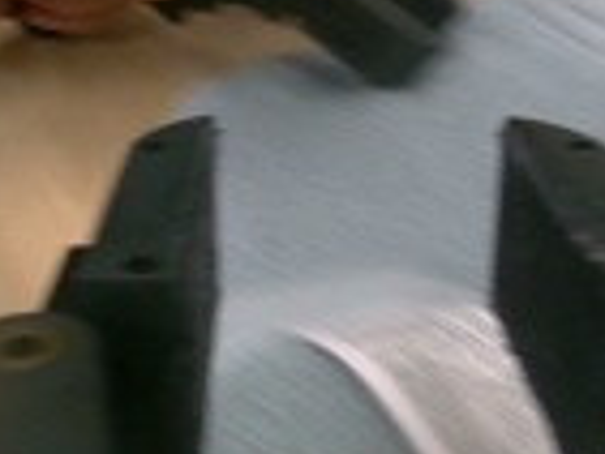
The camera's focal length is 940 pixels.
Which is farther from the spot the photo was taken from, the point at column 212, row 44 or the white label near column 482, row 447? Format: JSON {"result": "point at column 212, row 44"}
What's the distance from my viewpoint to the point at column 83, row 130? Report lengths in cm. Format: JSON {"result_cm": 31}
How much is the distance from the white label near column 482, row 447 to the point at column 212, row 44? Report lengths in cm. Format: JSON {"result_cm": 18}
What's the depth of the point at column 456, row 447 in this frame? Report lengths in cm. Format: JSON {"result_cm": 20}
